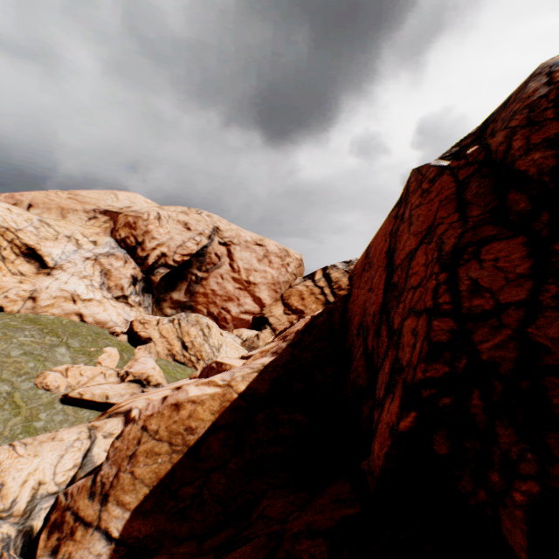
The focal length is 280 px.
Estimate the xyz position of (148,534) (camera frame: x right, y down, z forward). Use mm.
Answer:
(-3851, 7534, 8242)

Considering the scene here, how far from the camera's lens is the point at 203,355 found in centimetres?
2655

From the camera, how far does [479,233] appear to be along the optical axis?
634cm

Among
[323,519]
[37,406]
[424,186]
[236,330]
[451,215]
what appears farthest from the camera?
[236,330]

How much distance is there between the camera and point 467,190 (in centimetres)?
743

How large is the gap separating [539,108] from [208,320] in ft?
96.6

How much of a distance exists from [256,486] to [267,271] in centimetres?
3544

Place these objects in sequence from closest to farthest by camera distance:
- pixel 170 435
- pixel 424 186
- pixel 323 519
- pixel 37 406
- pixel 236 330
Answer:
pixel 323 519
pixel 424 186
pixel 170 435
pixel 37 406
pixel 236 330

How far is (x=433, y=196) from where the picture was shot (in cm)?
845

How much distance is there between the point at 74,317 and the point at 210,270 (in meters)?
17.1

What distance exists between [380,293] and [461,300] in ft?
14.1

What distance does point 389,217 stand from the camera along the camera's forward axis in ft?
40.3

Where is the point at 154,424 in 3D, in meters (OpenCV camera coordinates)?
(-4.80, 5.54, 10.71)

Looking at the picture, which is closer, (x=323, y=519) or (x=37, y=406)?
(x=323, y=519)

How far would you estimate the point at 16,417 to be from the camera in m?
14.9

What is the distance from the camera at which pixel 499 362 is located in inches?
186

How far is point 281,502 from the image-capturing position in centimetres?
741

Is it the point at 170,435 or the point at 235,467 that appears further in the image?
the point at 170,435

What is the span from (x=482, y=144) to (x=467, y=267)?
4038 millimetres

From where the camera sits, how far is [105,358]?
2216 centimetres

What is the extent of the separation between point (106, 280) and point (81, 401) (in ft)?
64.4

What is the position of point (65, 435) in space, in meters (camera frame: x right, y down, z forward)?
(-9.21, 6.72, 12.05)

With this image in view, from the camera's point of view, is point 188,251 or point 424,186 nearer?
point 424,186
